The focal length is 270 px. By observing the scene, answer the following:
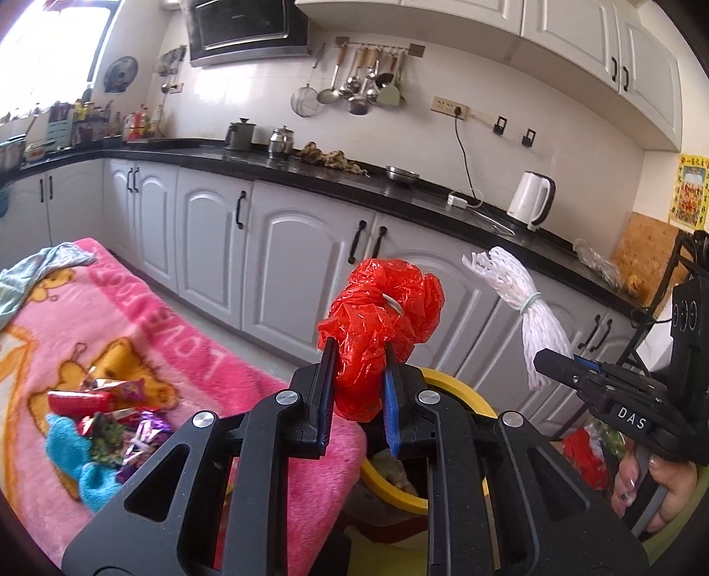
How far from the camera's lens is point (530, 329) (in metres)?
0.178

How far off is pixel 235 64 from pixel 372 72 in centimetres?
87.0

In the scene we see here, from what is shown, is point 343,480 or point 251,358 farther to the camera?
point 251,358

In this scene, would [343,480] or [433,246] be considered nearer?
[343,480]

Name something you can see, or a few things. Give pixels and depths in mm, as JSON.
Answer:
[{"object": "blanket", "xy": [171, 335], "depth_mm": 319}]

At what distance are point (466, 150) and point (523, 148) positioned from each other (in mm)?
274

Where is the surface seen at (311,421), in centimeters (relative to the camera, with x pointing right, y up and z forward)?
(-1.2, -4.0, 7.0)

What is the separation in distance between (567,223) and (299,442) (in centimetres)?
140.0

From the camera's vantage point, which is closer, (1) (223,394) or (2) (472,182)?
(1) (223,394)

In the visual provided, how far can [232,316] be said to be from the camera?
3.301ft

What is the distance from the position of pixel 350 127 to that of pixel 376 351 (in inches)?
49.65

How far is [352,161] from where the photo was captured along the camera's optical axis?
1129 mm

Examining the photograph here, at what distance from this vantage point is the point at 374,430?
49.5cm

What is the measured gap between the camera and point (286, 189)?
2.416ft

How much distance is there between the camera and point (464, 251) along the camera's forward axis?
657 mm

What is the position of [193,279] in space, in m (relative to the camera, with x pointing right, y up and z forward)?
(-0.675, 0.009, 1.007)

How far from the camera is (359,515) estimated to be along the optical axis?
0.363 metres

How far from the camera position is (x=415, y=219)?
0.651 meters
